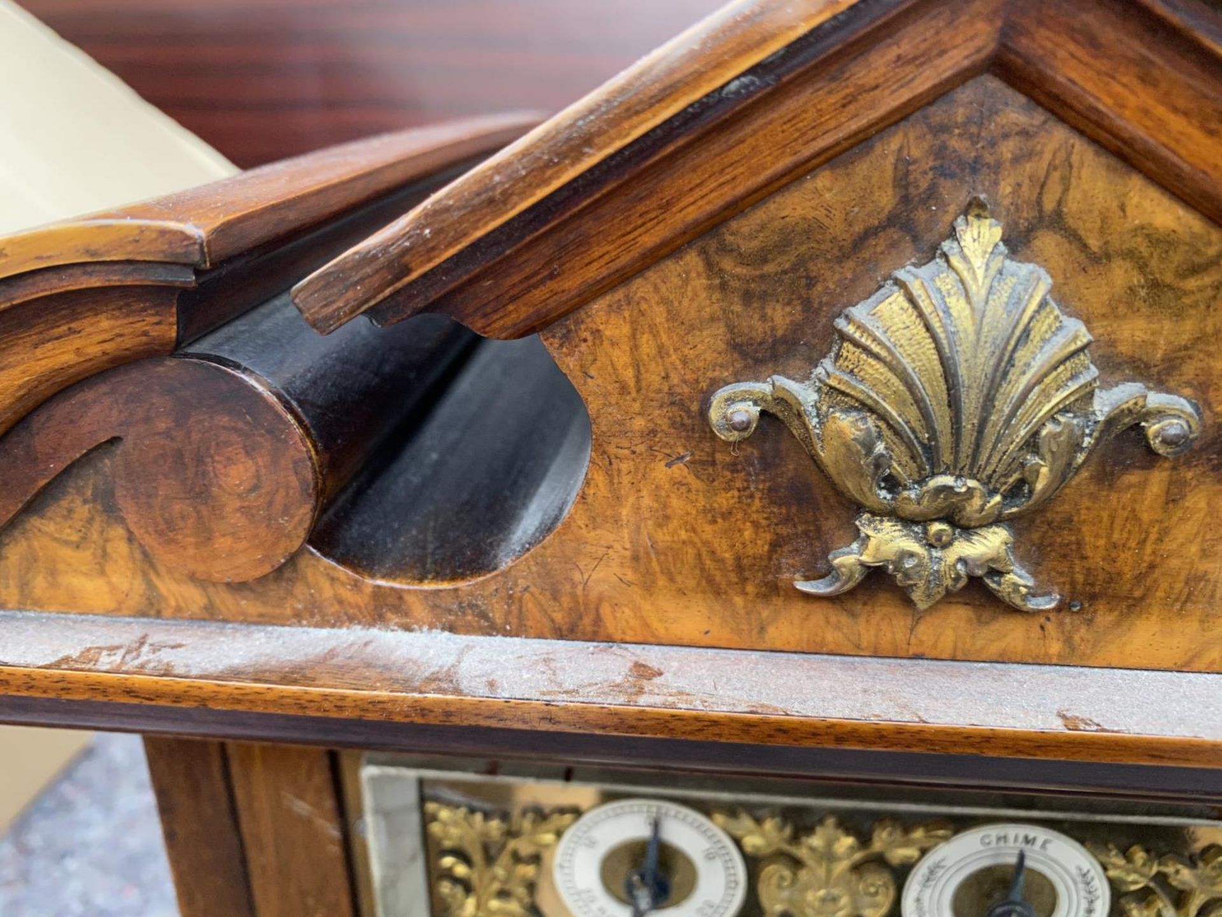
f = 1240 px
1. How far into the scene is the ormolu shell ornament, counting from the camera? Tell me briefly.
I'd estimate 184 millimetres.
